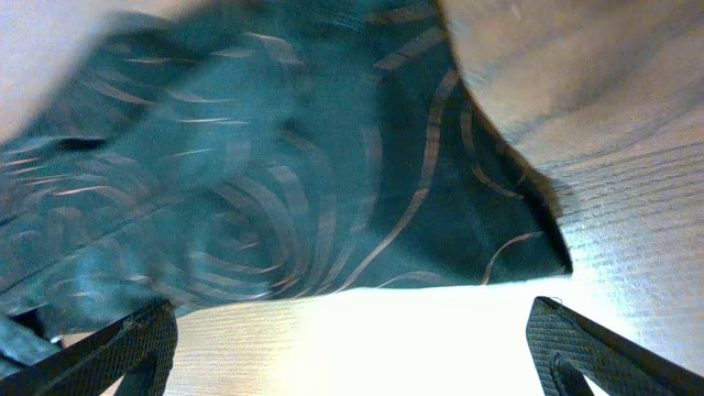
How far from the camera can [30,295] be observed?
304 millimetres

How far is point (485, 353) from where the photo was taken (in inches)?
7.24

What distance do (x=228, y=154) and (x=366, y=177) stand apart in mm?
71

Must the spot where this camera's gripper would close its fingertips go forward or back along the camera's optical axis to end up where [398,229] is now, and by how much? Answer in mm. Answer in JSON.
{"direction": "forward", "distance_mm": 60}

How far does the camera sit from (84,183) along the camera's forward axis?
21.5 centimetres

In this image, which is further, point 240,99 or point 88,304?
point 88,304

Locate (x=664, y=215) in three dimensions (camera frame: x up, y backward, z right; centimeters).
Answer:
(-0.7, -12.6, 11.3)

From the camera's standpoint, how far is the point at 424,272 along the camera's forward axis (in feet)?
0.532

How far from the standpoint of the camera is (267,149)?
0.165 m

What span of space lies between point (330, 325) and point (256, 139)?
0.121 meters

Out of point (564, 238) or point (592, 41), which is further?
point (564, 238)

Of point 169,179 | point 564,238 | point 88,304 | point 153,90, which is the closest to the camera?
point 564,238

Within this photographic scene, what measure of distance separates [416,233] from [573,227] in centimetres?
6.1

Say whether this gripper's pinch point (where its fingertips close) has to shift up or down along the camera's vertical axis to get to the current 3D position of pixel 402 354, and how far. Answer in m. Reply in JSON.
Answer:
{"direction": "down", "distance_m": 0.057}

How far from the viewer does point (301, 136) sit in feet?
0.511

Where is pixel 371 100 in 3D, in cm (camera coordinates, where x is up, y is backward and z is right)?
(3.7, -13.8, 0.9)

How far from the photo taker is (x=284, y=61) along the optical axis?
0.143 meters

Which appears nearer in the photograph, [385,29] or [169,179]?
[385,29]

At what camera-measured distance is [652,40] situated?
106mm

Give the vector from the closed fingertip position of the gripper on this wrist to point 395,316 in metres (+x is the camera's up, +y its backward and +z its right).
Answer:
(-0.030, -0.099, 0.026)

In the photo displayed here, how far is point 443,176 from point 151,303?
22.6 centimetres

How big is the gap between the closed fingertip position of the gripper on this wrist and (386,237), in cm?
6.8

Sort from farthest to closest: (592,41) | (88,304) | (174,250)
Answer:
(88,304) → (174,250) → (592,41)

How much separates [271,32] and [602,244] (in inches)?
6.11

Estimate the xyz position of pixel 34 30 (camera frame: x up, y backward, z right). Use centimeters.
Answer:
(9.0, -19.2, -17.0)

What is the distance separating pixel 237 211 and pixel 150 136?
59 mm

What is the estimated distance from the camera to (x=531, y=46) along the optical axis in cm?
11.7
